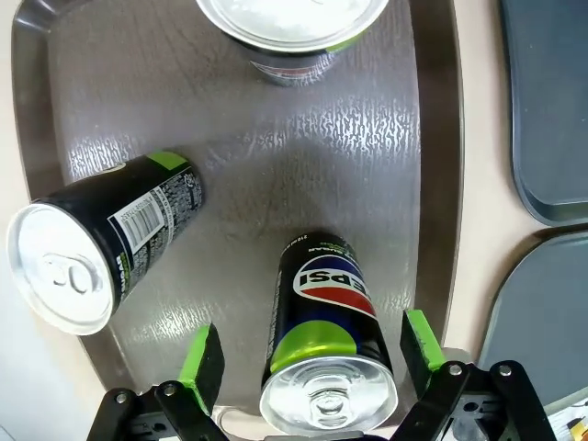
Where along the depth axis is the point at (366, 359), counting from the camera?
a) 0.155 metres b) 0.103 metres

b) 0.103 metres

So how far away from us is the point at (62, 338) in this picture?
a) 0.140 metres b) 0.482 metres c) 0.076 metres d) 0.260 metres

d) 0.260 metres

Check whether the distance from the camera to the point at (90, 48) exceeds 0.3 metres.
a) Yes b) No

b) No

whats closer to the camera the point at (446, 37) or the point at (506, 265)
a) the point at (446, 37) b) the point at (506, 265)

a) the point at (446, 37)

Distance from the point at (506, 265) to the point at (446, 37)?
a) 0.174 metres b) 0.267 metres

a) 0.174 metres

